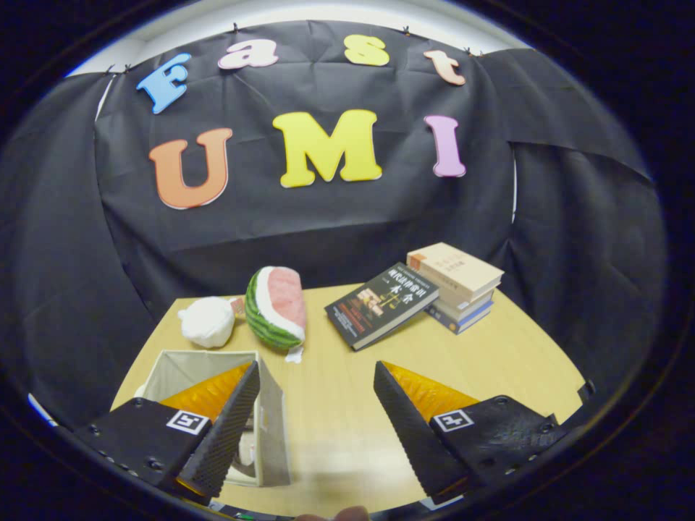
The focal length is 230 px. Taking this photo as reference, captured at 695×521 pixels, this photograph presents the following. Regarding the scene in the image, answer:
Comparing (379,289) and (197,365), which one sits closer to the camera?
(197,365)

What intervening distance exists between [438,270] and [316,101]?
0.743 m

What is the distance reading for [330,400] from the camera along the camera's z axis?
371 millimetres

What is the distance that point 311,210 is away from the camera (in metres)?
0.765

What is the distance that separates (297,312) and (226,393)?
0.436 m

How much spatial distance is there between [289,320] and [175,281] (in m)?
0.640

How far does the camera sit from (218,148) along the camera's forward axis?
61.5 centimetres

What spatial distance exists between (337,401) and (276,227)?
2.065 ft

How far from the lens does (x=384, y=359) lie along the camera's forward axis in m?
0.473

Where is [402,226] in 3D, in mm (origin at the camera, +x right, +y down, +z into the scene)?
(211, -149, 860)

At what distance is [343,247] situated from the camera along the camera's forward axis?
0.834 metres

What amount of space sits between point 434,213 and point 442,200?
0.072 meters

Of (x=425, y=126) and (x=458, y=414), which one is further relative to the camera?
(x=425, y=126)

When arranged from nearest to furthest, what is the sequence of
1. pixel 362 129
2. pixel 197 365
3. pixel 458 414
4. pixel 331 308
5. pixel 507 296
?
pixel 458 414 < pixel 197 365 < pixel 331 308 < pixel 362 129 < pixel 507 296

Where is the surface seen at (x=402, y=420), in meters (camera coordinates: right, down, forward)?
(0.030, 0.091, 0.086)

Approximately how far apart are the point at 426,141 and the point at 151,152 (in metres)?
1.051

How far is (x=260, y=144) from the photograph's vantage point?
64.5 centimetres

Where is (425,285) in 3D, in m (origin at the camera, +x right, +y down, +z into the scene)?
(0.196, 0.070, 0.560)

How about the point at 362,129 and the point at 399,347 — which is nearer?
the point at 399,347

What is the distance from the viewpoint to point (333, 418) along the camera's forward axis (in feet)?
1.076

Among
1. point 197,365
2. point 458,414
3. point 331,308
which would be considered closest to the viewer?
point 458,414

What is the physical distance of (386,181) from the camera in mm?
782

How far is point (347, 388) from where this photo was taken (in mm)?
401
